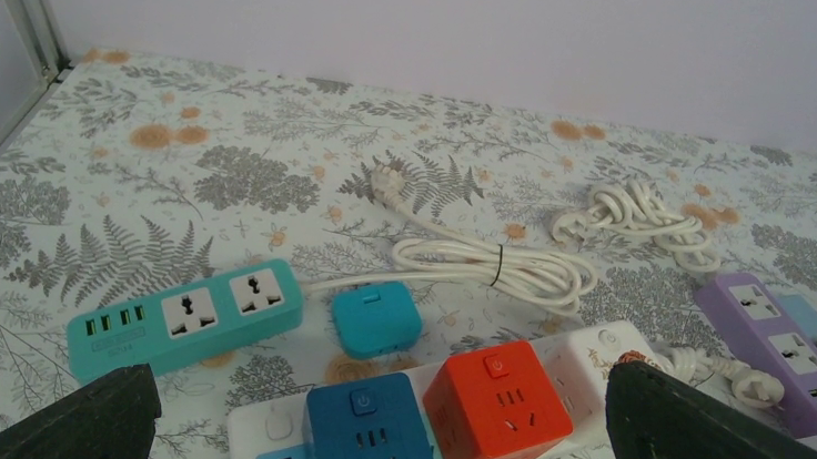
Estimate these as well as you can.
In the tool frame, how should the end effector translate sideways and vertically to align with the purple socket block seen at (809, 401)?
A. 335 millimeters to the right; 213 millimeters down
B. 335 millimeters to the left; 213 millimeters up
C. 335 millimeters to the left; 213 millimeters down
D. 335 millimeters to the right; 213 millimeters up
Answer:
A. 335 millimeters to the right; 213 millimeters down
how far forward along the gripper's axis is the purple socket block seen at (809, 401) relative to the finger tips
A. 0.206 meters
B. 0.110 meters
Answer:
A. 0.206 meters
